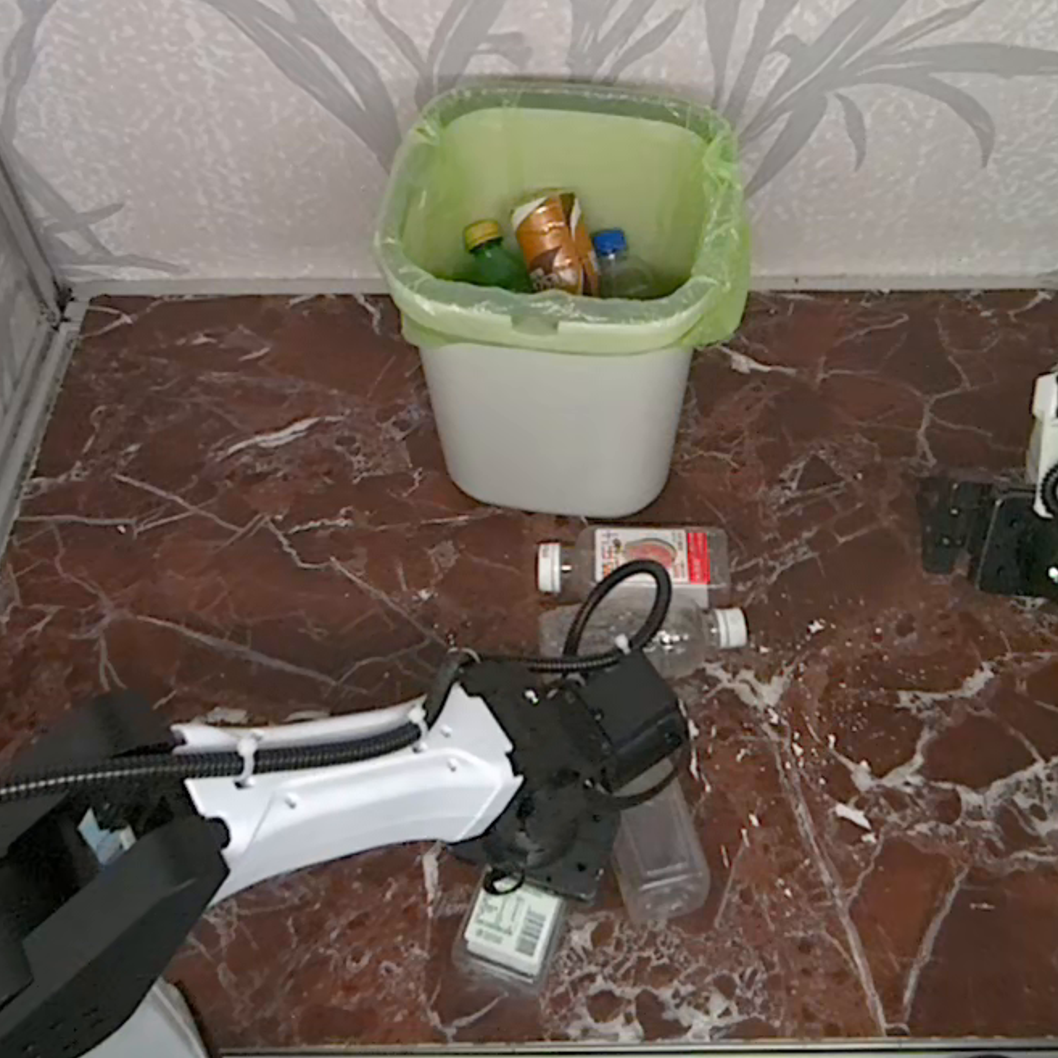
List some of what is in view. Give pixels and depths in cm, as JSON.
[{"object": "white plastic trash bin", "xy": [530, 433], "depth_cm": 98.2}]
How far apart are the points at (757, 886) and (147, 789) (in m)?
0.52
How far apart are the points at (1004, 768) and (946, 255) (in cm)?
56.5
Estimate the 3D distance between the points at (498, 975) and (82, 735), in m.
0.43
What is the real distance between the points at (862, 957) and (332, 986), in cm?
36.6
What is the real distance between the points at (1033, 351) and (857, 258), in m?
0.20
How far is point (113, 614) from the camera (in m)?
1.00
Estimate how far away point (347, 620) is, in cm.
99.7
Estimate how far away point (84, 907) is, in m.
0.44
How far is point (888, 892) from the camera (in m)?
0.85
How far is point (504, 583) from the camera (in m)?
1.01
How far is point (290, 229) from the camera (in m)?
1.23
